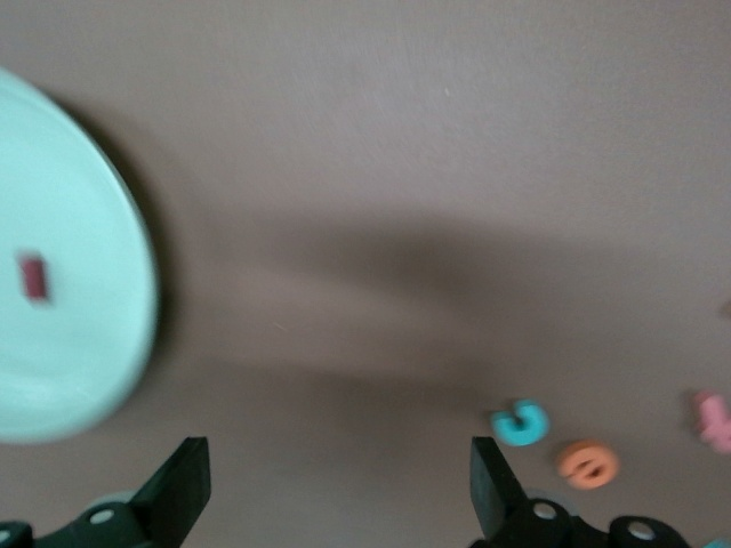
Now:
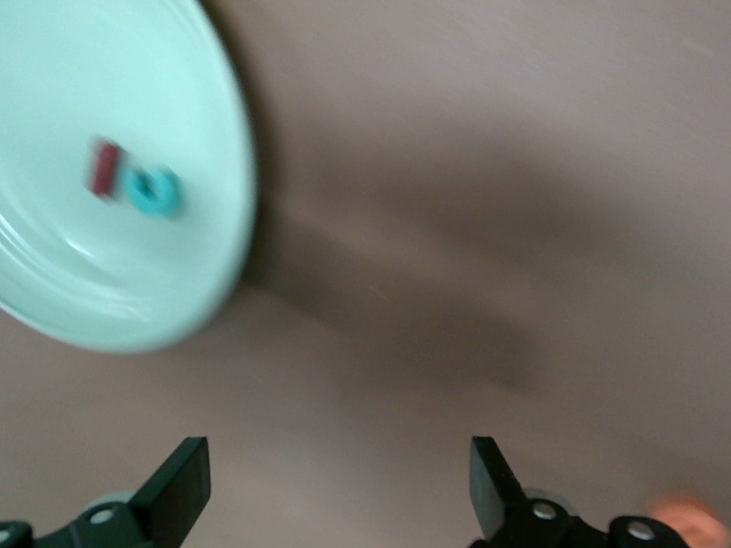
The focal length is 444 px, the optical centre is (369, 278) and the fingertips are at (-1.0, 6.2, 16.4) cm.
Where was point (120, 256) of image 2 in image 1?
[52, 349]
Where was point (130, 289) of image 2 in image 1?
[63, 375]
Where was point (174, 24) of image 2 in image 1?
[75, 154]
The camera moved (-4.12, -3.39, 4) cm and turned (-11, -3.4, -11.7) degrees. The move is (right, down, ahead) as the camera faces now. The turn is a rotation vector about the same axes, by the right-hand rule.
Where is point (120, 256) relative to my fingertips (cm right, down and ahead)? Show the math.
In image 1: (52, 349)
Lens distortion: small
Without the rotation = (52, 349) rotated by (11, 3.4, 11.7) degrees = (91, 202)
Parallax in y = 202 - 256 = -54 px
Pixels from centre = 202 - 278 = -76 px
Depth = (focal length · move down - pixels from centre · move ahead) / parallax = (444 · (-3.39) - (-76) · 4) / (-54) = (-1505.16 - (-304)) / (-54) = -1201.16 / (-54) = 22.2 cm
Right of the camera ≈ -12.6 cm
Down from the camera ≈ -1.2 cm
Offset = (right, down, depth) - fingertips = (-12.6, -1.2, 22.2) - (-1.0, 6.2, 16.4) = (-11.6, -7.4, 5.8) cm
Would closing now pinch that exact spot? no
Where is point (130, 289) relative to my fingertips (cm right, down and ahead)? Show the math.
In image 1: (63, 375)
Lens distortion: small
Without the rotation = (63, 375) rotated by (11, 3.4, 11.7) degrees = (99, 229)
Parallax in y = 229 - 289 = -60 px
Pixels from centre = 229 - 278 = -49 px
Depth = (focal length · move down - pixels from centre · move ahead) / parallax = (444 · (-3.39) - (-49) · 4) / (-60) = (-1505.16 - (-196)) / (-60) = -1309.16 / (-60) = 21.8 cm
Right of the camera = (x - centre x) · depth / focal length = (130 - 369) · 21.8 / 444 = -11.7 cm
Down from the camera = (y - centre y) · depth / focal length = (289 - 278) · 21.8 / 444 = 0.5 cm
Offset = (right, down, depth) - fingertips = (-11.7, 0.5, 21.8) - (-1.0, 6.2, 16.4) = (-10.7, -5.7, 5.4) cm
Would closing now pinch that exact spot? no
